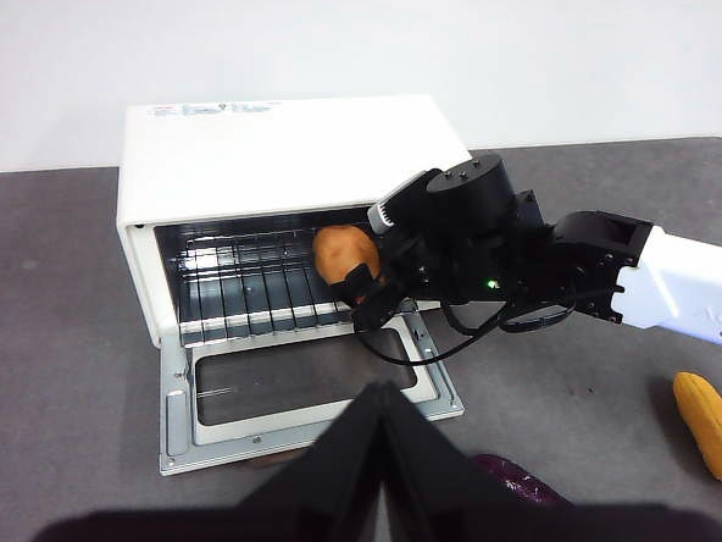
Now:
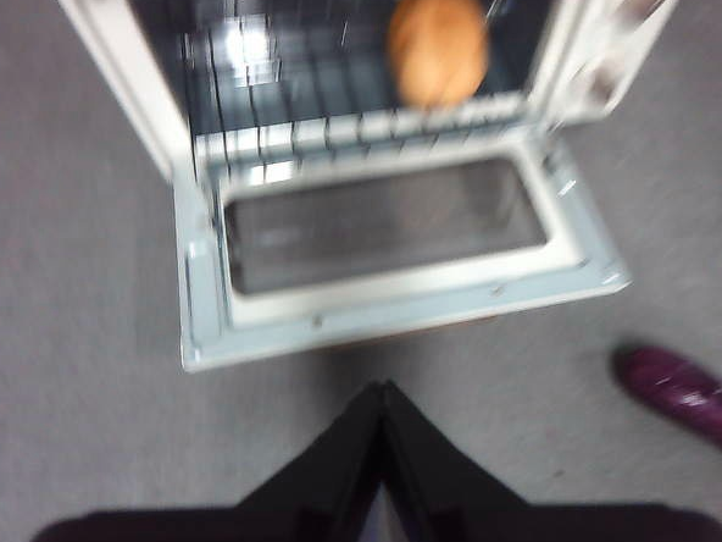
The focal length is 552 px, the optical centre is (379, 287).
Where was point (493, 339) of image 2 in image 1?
hidden
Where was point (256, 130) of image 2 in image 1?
[223, 311]
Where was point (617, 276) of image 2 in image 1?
[459, 405]
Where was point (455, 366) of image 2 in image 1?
hidden
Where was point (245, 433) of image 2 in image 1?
hidden
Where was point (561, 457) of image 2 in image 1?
hidden
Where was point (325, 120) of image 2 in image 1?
[268, 308]
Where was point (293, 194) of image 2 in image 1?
[243, 359]
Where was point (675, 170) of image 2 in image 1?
[504, 341]
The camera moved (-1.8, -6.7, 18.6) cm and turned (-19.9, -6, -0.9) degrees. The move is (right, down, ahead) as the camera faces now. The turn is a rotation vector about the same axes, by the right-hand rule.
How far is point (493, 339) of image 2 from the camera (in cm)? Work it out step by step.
In image 1: hidden, so can't triangulate
Estimated depth ~ 39.8 cm
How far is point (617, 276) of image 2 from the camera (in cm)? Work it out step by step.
In image 1: (459, 405)
Lens distortion: small
Without the rotation = (459, 405) rotated by (19.9, 6, 0.9) degrees = (518, 213)
Shift in x = 518 - 617 = -99 px
Pixels from centre = 518 - 379 = 139 px
Depth = (focal length * move right - pixels from centre * move ahead) / shift = (552 * (-1.8) - 139 * 18.6) / (-99) = (-993.6 - 2585.4) / (-99) = -3579 / (-99) = 36.2 cm
